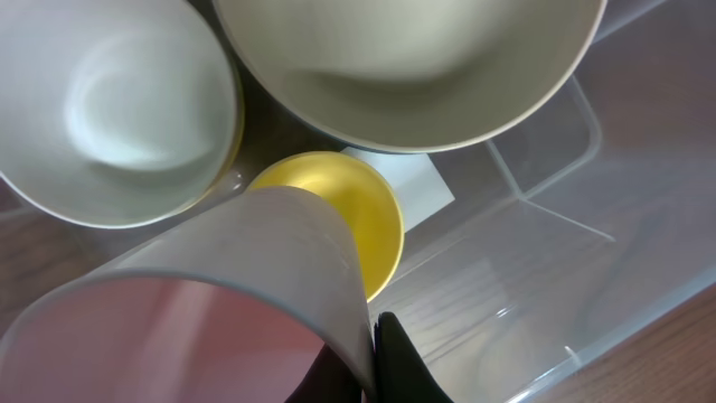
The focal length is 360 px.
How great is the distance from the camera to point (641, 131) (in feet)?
0.860

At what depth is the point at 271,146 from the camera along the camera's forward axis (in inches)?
9.48

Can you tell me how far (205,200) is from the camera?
9.49 inches

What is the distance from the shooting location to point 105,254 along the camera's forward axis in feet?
0.795

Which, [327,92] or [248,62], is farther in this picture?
[327,92]

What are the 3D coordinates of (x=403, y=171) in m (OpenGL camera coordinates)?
(0.029, 0.021, -0.246)

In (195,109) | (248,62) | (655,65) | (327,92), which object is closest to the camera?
(248,62)

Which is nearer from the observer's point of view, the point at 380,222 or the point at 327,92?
the point at 380,222

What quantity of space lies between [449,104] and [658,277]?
0.227 m

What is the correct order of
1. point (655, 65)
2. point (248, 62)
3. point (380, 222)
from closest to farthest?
point (248, 62) < point (380, 222) < point (655, 65)

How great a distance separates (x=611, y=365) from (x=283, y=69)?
1.045 feet

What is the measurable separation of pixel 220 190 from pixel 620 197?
0.939ft

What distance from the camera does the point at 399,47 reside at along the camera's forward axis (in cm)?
21.1

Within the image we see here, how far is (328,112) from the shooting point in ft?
0.554

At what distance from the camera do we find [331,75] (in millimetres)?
204

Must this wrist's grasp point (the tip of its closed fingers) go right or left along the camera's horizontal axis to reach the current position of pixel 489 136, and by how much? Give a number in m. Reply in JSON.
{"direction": "right", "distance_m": 0.055}

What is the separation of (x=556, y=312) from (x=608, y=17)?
215mm

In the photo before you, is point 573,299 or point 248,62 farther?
point 573,299

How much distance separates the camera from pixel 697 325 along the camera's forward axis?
282 millimetres

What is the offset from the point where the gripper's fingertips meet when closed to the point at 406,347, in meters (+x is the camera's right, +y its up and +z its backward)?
(0.010, 0.006, 0.025)

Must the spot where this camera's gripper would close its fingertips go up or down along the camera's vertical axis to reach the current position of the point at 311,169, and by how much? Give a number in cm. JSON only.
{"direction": "up", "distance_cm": 4.8}

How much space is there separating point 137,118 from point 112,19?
0.052 meters

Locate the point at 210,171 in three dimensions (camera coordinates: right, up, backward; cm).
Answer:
(-7.3, 1.5, -17.7)

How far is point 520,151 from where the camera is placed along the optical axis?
25.6cm

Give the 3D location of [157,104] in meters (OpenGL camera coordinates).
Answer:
(-0.120, 0.058, -0.213)

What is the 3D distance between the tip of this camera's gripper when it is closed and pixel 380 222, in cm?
7.5

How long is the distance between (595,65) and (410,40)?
0.145 metres
